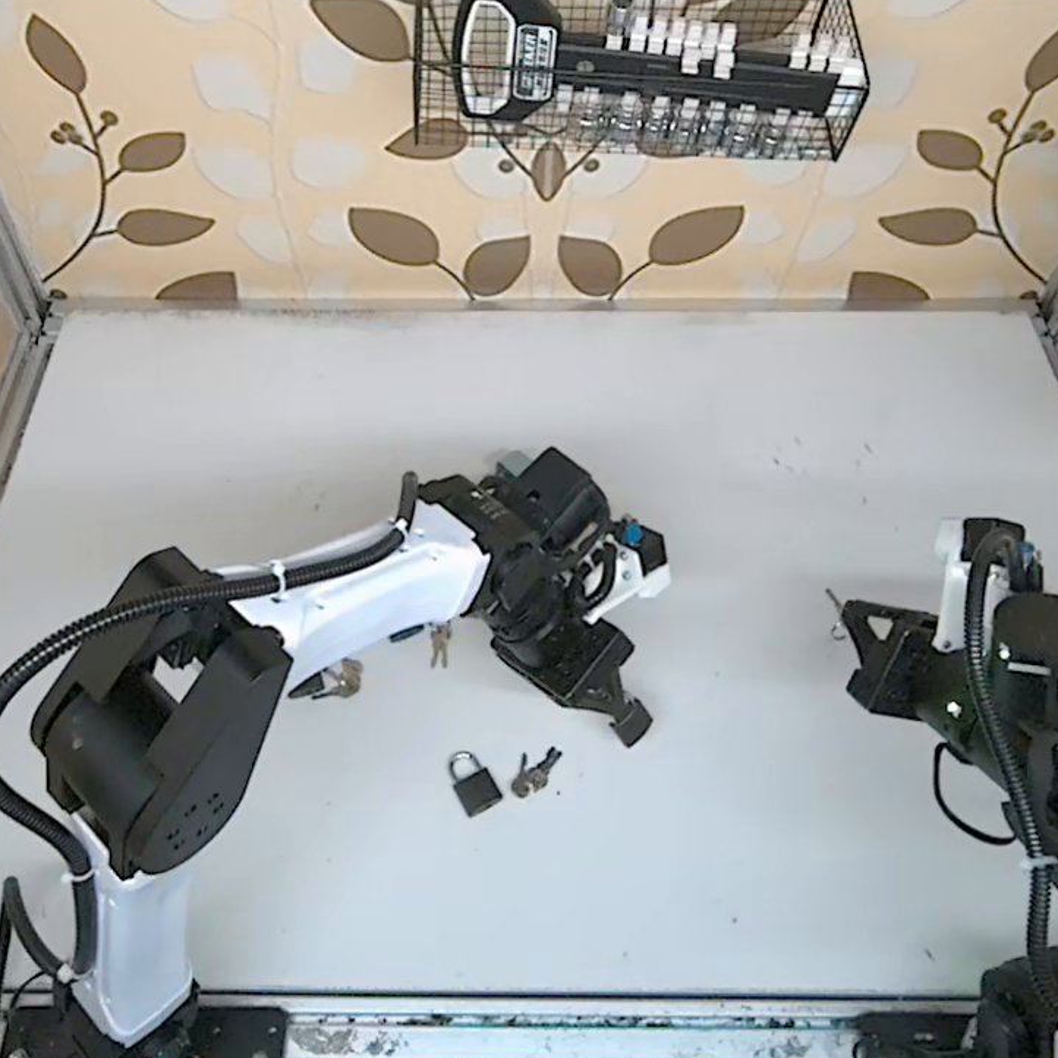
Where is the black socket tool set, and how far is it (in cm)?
(512, 52), 85.8 cm
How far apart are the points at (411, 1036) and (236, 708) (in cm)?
42.8
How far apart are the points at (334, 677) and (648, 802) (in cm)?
28.5
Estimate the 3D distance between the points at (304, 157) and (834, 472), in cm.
62.8
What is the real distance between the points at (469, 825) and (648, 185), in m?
0.662
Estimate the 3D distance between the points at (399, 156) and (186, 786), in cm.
76.5
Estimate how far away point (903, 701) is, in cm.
71.4
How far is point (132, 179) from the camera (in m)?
1.138
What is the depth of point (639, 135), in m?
0.905
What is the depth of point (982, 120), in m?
1.079
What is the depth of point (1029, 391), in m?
1.153
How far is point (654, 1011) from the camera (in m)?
0.779
